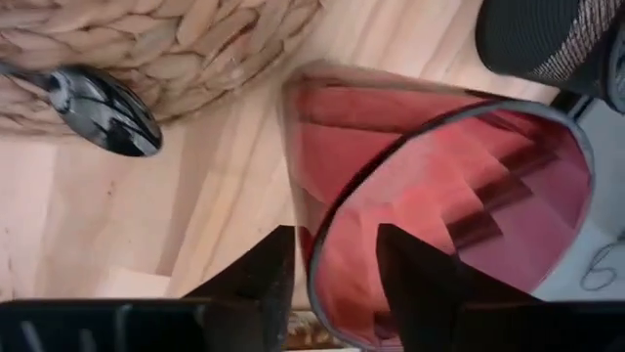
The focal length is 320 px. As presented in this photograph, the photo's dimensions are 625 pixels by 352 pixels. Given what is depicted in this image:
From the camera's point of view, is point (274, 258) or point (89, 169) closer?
point (274, 258)

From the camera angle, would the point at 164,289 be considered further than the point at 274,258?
Yes

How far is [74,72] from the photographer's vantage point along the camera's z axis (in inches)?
6.61

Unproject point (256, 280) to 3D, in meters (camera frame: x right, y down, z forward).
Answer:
(-0.011, 0.021, 0.066)

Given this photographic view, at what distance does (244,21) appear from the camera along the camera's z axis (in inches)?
7.21

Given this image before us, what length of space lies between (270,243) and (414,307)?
0.133 feet

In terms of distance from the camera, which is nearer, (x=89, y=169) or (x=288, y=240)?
(x=288, y=240)

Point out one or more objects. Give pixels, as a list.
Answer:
- translucent pink cup (440, 186)

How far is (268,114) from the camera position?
22.4 cm

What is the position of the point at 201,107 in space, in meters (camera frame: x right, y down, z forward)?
(-0.070, -0.046, 0.204)

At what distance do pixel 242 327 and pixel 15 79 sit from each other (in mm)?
207

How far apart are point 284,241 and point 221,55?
5.61 inches

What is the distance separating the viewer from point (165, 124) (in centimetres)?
20.4

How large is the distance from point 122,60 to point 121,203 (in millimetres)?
104

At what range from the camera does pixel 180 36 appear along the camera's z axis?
0.586 ft

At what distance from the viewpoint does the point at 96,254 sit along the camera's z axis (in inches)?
9.63

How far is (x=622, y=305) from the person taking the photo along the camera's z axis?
3.7 centimetres

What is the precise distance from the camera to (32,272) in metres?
0.24
